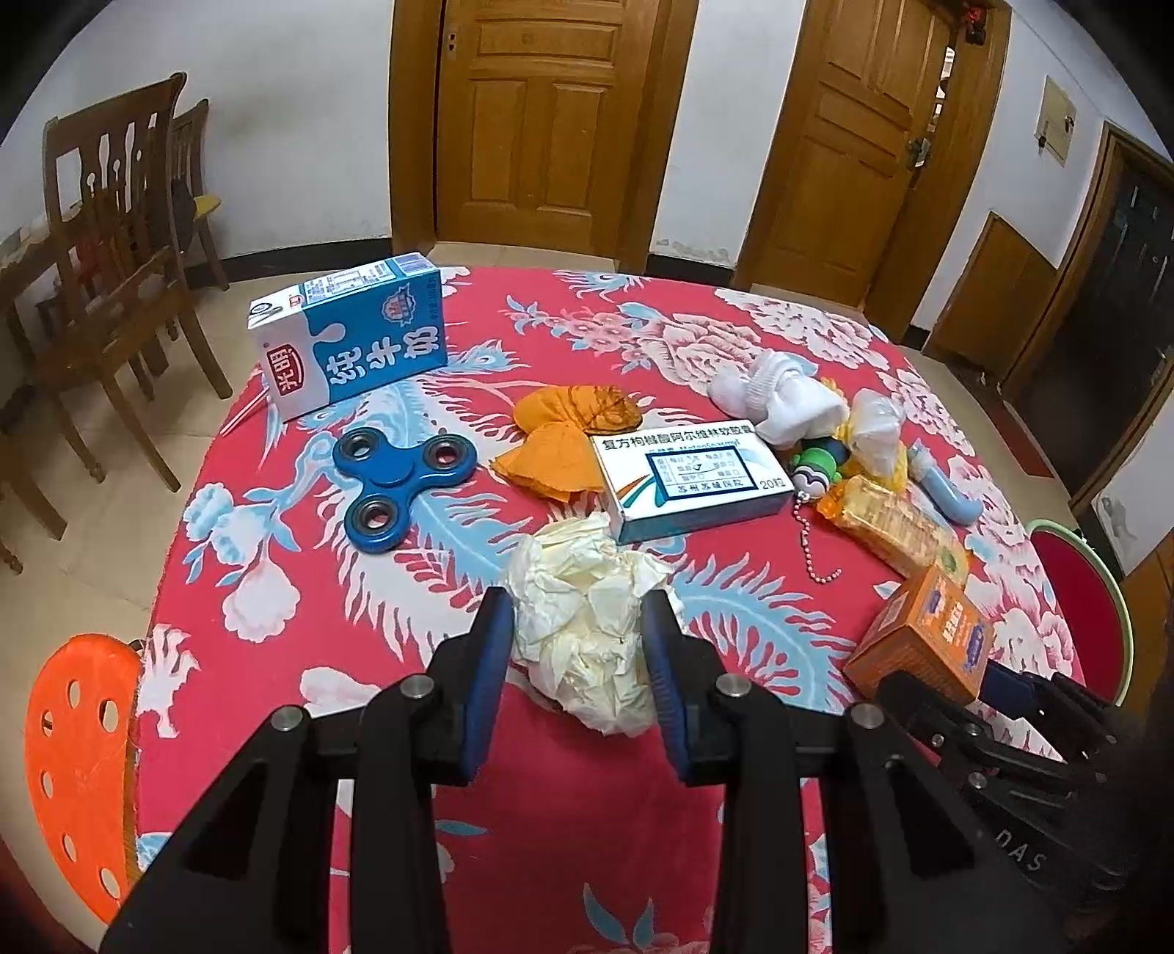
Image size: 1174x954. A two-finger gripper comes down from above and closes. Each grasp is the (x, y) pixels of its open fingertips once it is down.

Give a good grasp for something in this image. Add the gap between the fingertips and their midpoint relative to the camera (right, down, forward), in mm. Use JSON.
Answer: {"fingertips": [[387, 569], [390, 422]], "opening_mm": 86, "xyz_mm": [-87, 0, 191]}

